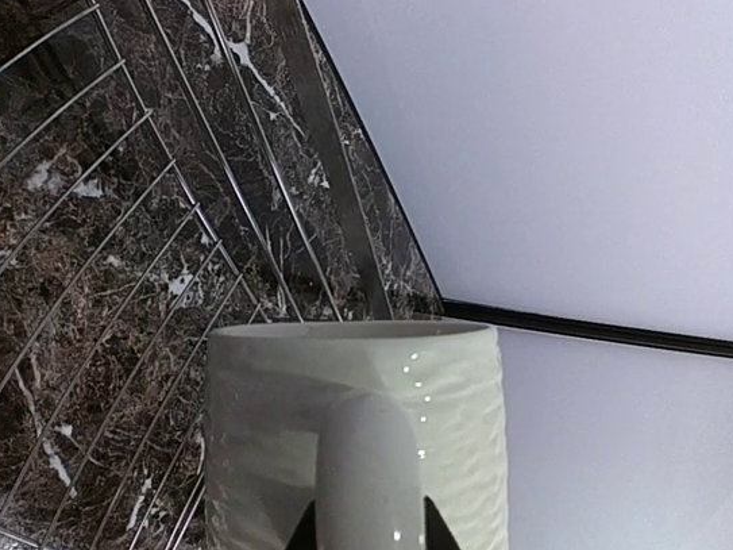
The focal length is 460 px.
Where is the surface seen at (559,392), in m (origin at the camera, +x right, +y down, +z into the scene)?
(0.404, 0.245, 0.892)

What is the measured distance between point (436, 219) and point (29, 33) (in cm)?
59.8

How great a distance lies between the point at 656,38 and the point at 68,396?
47.8 cm

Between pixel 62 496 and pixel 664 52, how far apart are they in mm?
528

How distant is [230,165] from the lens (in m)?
0.296

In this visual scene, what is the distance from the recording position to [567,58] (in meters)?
0.351

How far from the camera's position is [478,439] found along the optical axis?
0.111m

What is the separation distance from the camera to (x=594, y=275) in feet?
2.335

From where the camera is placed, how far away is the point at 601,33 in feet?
1.026

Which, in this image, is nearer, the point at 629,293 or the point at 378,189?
the point at 378,189

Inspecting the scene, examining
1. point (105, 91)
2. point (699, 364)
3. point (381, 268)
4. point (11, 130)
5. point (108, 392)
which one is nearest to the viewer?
point (11, 130)

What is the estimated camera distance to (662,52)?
305 millimetres

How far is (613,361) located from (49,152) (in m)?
1.005

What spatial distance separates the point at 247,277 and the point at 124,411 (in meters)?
0.135

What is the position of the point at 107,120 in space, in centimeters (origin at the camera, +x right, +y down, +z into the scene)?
(-13.1, -7.8, 20.0)

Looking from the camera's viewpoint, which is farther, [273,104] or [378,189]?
[378,189]

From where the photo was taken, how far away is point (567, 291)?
0.800 meters

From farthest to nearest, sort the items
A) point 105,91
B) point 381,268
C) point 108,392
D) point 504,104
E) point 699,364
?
point 699,364
point 381,268
point 504,104
point 108,392
point 105,91

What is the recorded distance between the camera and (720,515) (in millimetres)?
661

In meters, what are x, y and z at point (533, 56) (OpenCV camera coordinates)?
(0.149, -0.193, 0.361)

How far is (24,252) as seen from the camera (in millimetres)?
169

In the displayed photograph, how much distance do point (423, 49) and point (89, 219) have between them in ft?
1.061

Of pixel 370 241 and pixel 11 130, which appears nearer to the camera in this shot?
pixel 11 130
